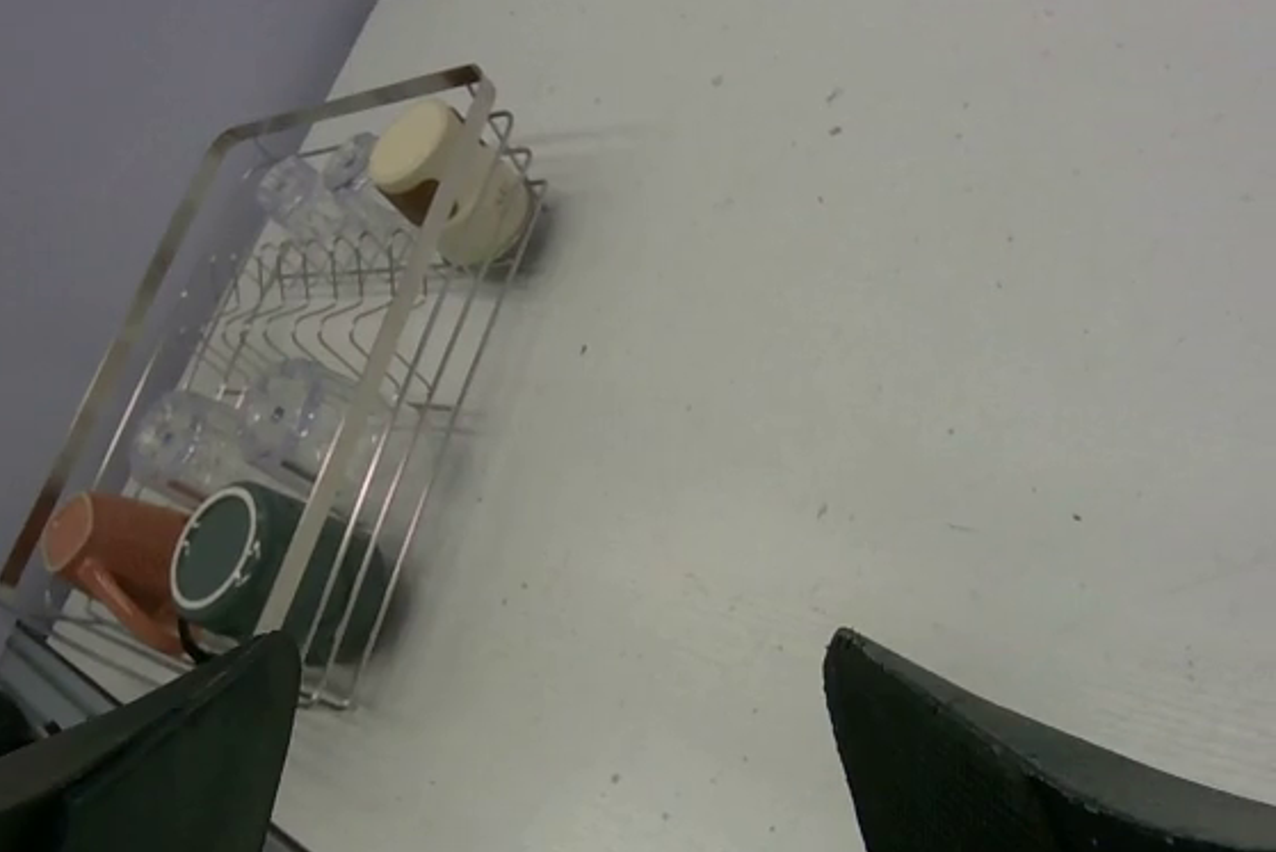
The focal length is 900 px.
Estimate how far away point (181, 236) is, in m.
0.695
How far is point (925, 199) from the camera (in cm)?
45.3
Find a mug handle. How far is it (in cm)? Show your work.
Pixel: (97, 579)
Edge pixels: (80, 568), (184, 654)
Size in the image = √((184 − 80)² + (654 − 568)²) = 135 px
Physical size ≈ 8.3 cm
Depth = focal length × physical size / size in the image = 900 × 8.3 / 135 = 55.3 cm
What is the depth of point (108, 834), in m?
0.086
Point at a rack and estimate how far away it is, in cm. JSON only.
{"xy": [396, 318], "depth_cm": 49.0}
